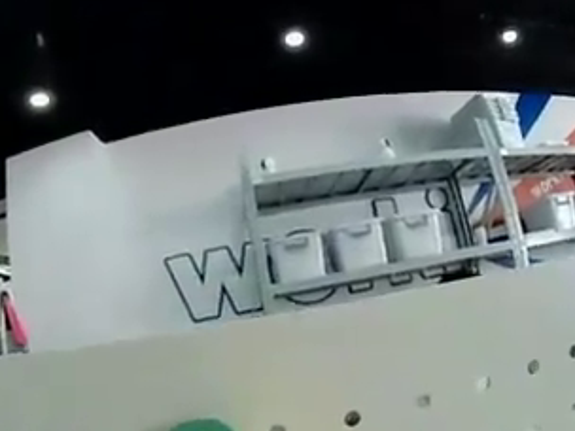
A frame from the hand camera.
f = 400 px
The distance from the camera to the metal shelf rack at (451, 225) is 2.74 meters.
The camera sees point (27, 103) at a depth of 2.26 meters.
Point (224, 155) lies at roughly 2.69 meters from the camera.
